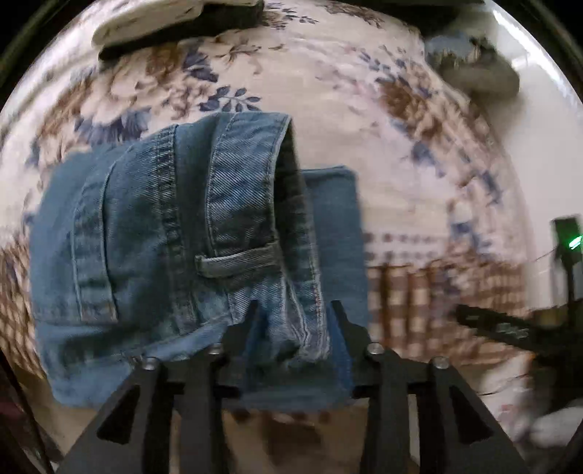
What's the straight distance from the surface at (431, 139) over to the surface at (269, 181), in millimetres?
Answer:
275 millimetres
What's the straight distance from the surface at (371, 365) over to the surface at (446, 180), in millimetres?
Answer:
281 millimetres
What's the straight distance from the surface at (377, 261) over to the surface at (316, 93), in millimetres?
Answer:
213 millimetres
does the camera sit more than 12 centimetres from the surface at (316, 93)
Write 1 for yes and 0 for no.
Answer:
1
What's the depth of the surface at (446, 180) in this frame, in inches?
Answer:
9.5 inches.
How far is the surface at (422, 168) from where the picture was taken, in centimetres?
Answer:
The depth is 23.6 centimetres.
